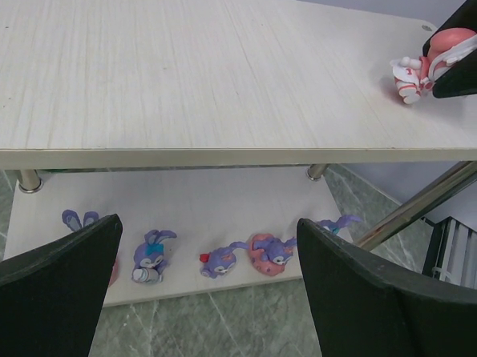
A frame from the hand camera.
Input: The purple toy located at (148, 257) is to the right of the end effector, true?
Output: No.
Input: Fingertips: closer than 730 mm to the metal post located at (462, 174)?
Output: Yes.
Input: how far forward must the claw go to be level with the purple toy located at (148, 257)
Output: 89 mm.
